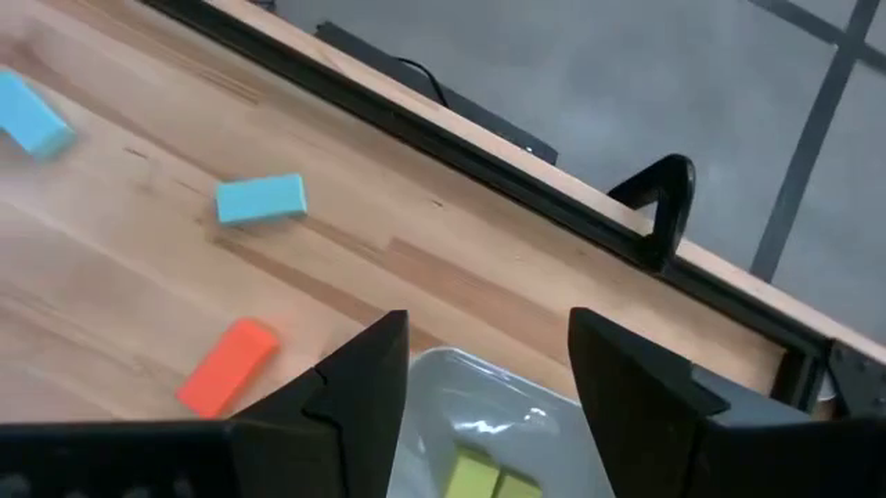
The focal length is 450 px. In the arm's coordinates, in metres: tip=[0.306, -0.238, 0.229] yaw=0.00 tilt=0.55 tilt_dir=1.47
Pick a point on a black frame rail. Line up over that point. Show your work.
Black frame rail: pixel (820, 354)
Where the gripper would land: (445, 335)
Error right in the picture ≈ 0.303 m
Error up in the picture ≈ -0.013 m
Picture right, in the arm's axes = (cos(yaw), sin(yaw)) = (cos(0.00), sin(0.00)) = (1.000, 0.000)
Picture up, in the arm's axes = (-sin(yaw), cos(yaw)) = (0.000, 1.000)
Move = error right × picture right + error up × picture up = 0.303 × (1.000, 0.000) + (-0.013) × (0.000, 1.000) = (0.303, -0.013) m
Goal = tip + move = (0.306, -0.238) + (0.303, -0.013) = (0.609, -0.251) m
Distance to move = √(0.303² + (-0.013)²) = 0.303 m
Lined up before the move (within 0.02 m)? 0.303 ≥ 0.02, so no
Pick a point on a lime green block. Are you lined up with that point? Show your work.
Lime green block: pixel (465, 472)
Where the gripper would land: (445, 335)
Error right in the picture ≈ 0.013 m
Error up in the picture ≈ -0.090 m
Picture right, in the arm's axes = (cos(yaw), sin(yaw)) = (cos(0.00), sin(0.00)) = (1.000, 0.000)
Picture up, in the arm's axes = (-sin(yaw), cos(yaw)) = (0.000, 1.000)
Move = error right × picture right + error up × picture up = 0.013 × (1.000, 0.000) + (-0.090) × (0.000, 1.000) = (0.013, -0.090) m
Goal = tip + move = (0.306, -0.238) + (0.013, -0.090) = (0.319, -0.328) m
Distance to move = √(0.013² + (-0.090)²) = 0.091 m
Lined up (within 0.02 m)? 0.091 ≥ 0.02, so no
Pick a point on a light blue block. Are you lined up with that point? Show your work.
Light blue block: pixel (256, 199)
Where the gripper would land: (445, 335)
Error right in the picture ≈ -0.143 m
Error up in the picture ≈ 0.098 m
Picture right, in the arm's axes = (cos(yaw), sin(yaw)) = (cos(0.00), sin(0.00)) = (1.000, 0.000)
Picture up, in the arm's axes = (-sin(yaw), cos(yaw)) = (0.000, 1.000)
Move = error right × picture right + error up × picture up = -0.143 × (1.000, 0.000) + 0.098 × (0.000, 1.000) = (-0.143, 0.098) m
Goal = tip + move = (0.306, -0.238) + (-0.143, 0.098) = (0.163, -0.140) m
Distance to move = √((-0.143)² + 0.098²) = 0.173 m
Lined up (within 0.02 m)? 0.173 ≥ 0.02, so no
